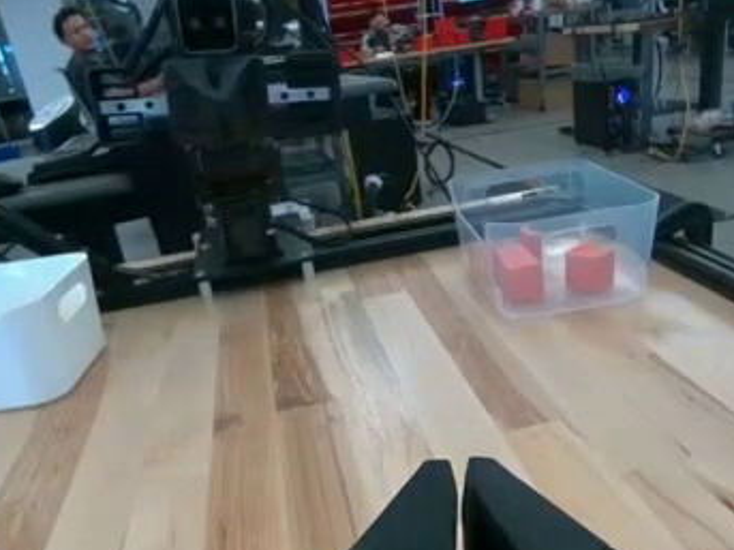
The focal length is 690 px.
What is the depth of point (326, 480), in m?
0.394
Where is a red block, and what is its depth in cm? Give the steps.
Position in the image: (518, 270)
Edge pixels: (518, 245), (518, 304)
Size in the image = 304 − 245 = 59 px
Actual size ≈ 4.8 cm
Depth = focal length × actual size / size in the image = 690 × 4.8 / 59 = 56.1 cm
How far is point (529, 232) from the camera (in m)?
0.531
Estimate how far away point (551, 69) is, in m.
5.470
